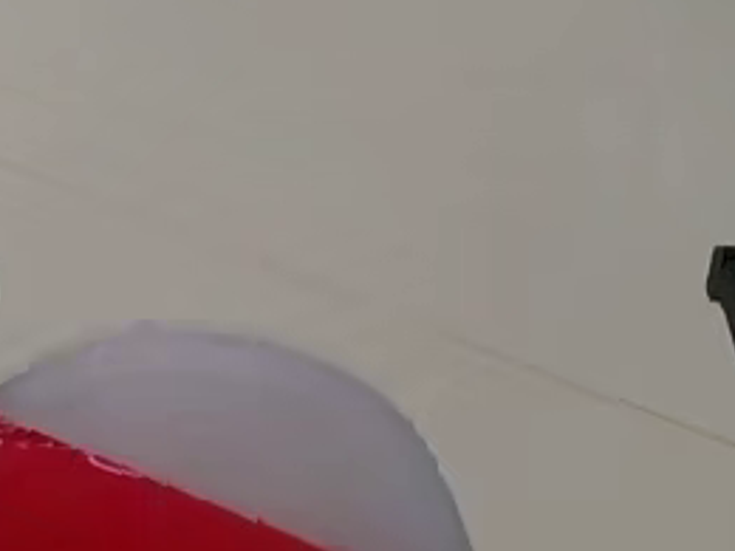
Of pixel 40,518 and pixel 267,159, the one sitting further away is pixel 267,159.
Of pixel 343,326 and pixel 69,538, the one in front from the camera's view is pixel 69,538.
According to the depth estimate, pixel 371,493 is three inches from the camera.
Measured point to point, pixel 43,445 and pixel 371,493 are one inch apart.
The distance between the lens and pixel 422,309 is thirteen inches.
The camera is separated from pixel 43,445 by three inches.
